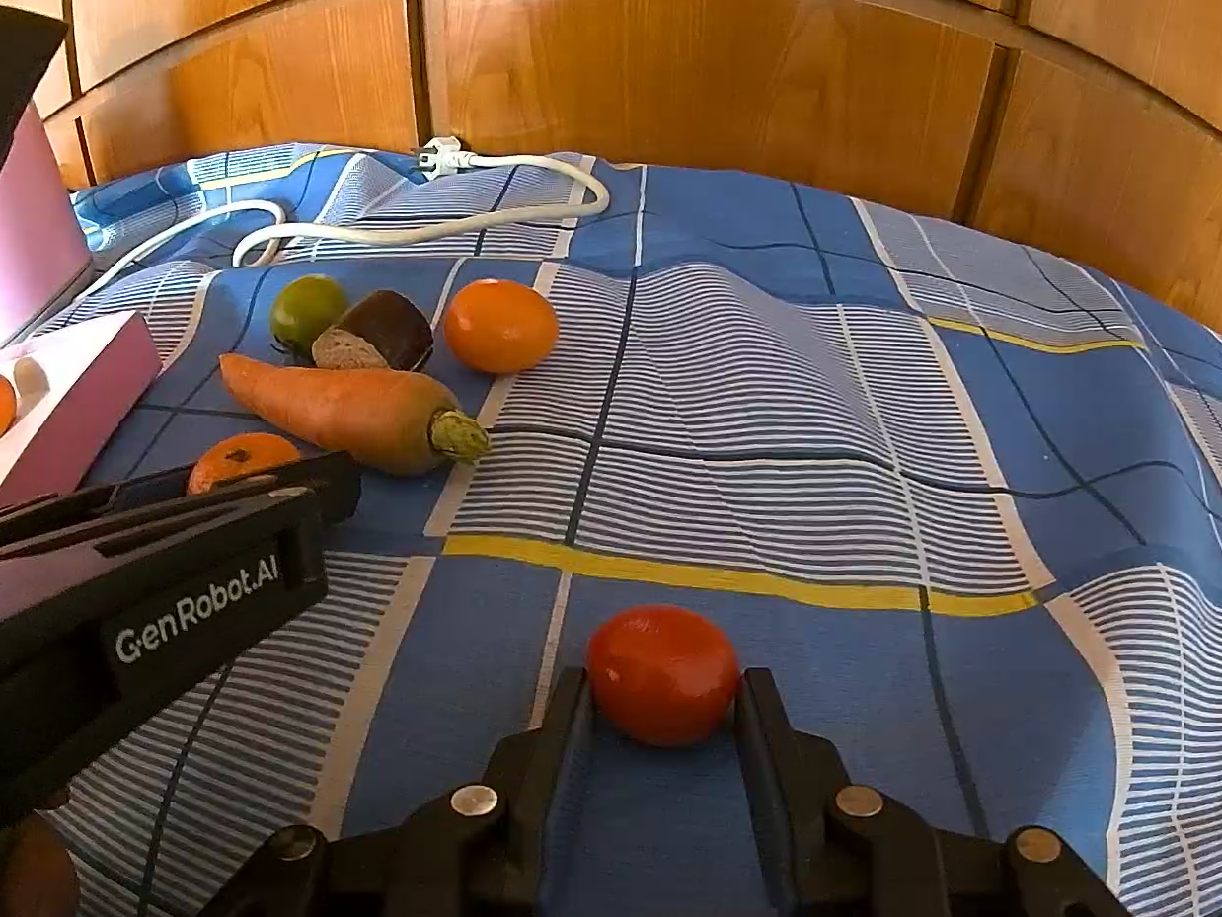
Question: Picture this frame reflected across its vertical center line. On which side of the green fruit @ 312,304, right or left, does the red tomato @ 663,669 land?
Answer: left

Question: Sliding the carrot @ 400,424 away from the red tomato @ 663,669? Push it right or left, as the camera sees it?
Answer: left

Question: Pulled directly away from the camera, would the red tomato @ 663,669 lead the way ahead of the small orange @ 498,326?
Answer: no

